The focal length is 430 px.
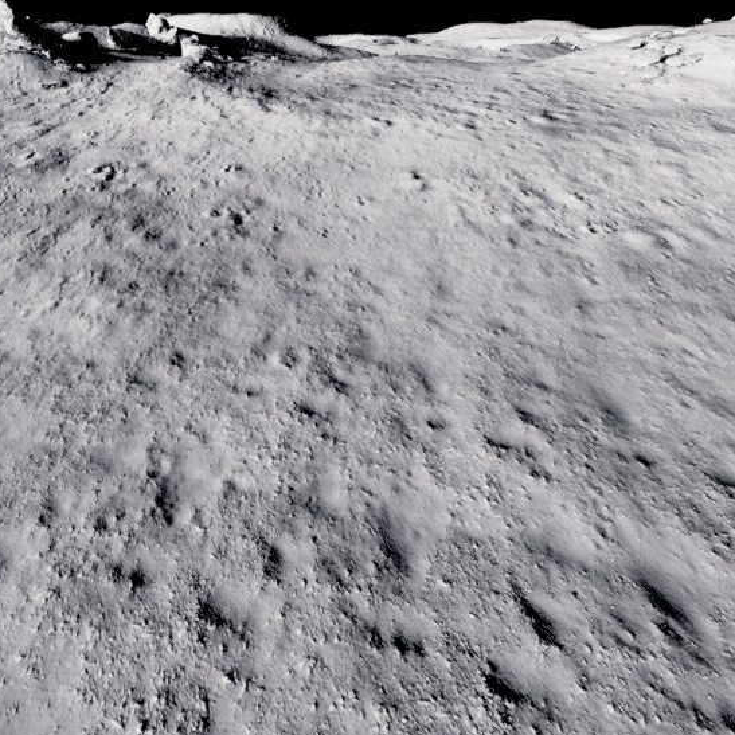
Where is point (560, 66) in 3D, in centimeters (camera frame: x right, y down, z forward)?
(1467, -2283, 3182)

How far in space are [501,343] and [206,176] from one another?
15.2 m

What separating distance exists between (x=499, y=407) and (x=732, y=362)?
6.39 m

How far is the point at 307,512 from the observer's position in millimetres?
7634

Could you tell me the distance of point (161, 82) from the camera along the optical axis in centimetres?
3266

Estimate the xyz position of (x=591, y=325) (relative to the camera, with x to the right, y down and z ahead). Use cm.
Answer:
(622, -117, 1183)

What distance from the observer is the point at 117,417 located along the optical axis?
30.3 feet

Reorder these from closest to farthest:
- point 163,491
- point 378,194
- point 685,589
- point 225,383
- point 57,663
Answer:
point 57,663 < point 685,589 < point 163,491 < point 225,383 < point 378,194

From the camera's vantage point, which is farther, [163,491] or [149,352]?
[149,352]

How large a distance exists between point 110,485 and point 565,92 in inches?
1279

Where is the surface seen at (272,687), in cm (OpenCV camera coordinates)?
(-123, 413, 570)

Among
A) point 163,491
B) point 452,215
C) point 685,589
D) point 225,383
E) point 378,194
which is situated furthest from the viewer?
point 378,194

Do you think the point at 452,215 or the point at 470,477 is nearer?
the point at 470,477

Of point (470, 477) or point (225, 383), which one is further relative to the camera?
point (225, 383)

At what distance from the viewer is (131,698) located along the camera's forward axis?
5.63 meters

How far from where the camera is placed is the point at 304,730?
17.6 ft

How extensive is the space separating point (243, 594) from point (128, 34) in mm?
86747

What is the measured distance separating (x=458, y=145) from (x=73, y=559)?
2275 centimetres

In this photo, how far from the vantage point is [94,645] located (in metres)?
6.07

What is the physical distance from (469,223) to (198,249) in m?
9.80

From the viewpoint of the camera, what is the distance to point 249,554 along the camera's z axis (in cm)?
705

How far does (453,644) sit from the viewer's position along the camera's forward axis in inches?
239

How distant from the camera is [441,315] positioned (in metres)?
12.1
